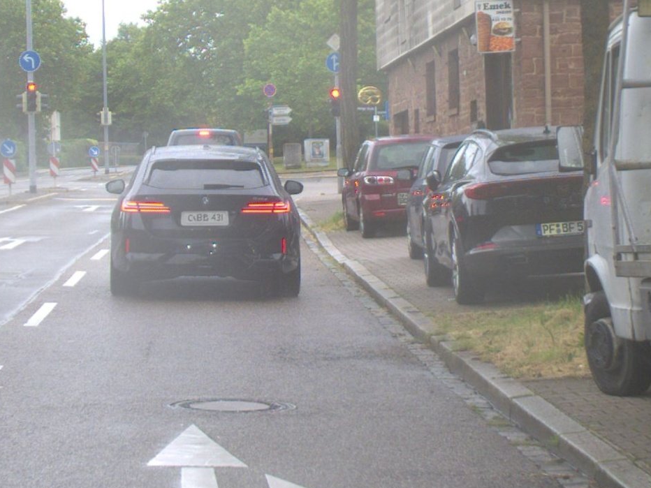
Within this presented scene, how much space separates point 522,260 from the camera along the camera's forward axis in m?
20.4

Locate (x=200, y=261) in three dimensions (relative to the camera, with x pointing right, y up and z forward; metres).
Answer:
(-1.19, -0.16, 22.71)

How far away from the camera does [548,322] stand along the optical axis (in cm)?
1734

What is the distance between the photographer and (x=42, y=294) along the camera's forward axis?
23117mm

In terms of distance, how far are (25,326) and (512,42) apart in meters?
22.2

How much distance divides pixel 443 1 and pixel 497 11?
12.0m

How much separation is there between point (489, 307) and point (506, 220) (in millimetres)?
825

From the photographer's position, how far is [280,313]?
67.8 feet

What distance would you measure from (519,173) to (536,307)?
1.19m

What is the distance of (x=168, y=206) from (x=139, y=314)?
2.55 m

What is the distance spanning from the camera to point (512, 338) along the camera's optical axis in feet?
55.3

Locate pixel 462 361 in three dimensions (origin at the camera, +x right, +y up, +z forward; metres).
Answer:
(0.95, -0.81, 16.78)

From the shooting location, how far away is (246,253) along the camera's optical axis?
22.8 meters

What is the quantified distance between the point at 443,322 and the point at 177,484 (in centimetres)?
858

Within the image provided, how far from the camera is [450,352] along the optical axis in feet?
56.3

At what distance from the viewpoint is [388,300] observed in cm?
2261

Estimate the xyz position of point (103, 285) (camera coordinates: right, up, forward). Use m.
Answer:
(-2.27, -0.43, 24.48)

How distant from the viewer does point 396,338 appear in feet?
60.5
